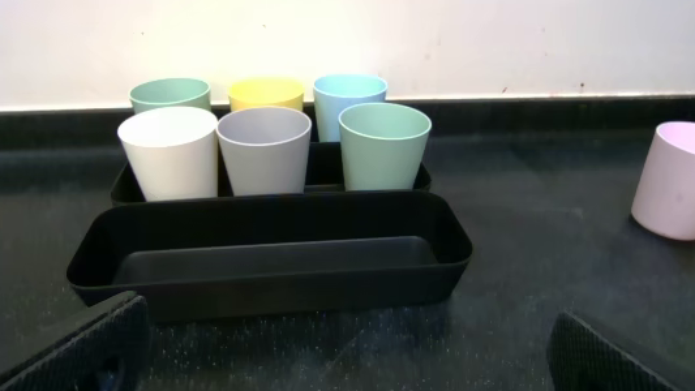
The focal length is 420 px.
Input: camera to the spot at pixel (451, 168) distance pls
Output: 46.3 centimeters.
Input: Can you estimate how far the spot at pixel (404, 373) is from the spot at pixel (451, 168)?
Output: 26.3 centimeters.
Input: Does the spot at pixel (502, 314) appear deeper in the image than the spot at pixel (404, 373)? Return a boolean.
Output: True
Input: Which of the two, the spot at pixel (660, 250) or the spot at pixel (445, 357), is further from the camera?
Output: The spot at pixel (660, 250).
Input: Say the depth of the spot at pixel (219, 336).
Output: 26.5 centimeters.
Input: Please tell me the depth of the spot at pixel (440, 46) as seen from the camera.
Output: 47.2 centimeters.
